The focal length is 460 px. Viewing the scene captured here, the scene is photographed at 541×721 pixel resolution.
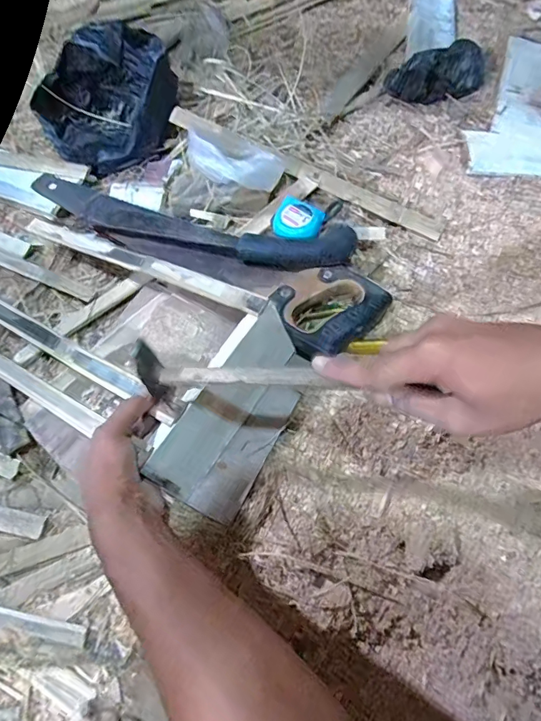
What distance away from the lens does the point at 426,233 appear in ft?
2.041

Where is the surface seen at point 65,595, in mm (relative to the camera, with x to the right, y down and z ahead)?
(-199, 228, 443)

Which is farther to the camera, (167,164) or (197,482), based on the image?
(167,164)

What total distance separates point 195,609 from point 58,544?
10.05 inches

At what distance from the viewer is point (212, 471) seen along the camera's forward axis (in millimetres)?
470

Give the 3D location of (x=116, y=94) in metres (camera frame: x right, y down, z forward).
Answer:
(-0.233, -0.402, 0.690)

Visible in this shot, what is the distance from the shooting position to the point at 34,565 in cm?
45.5

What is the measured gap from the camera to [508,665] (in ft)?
1.332

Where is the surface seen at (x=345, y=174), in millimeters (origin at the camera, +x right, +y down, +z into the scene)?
(106, -264, 649)

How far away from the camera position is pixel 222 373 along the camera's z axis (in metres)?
0.353

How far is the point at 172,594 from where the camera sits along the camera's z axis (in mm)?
281

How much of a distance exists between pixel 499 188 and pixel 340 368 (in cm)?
48.7

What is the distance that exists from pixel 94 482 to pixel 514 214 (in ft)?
2.045

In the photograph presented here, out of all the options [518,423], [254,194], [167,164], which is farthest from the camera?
[167,164]

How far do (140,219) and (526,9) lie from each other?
0.895 meters

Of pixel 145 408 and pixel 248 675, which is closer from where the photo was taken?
pixel 248 675

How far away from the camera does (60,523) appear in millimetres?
468

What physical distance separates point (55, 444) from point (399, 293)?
0.421m

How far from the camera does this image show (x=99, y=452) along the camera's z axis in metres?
0.362

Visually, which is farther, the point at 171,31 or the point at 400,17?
the point at 400,17

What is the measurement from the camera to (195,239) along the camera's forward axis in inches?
22.19

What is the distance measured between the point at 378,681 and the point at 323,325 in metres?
0.344

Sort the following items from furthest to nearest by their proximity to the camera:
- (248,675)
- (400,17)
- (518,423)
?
(400,17), (518,423), (248,675)
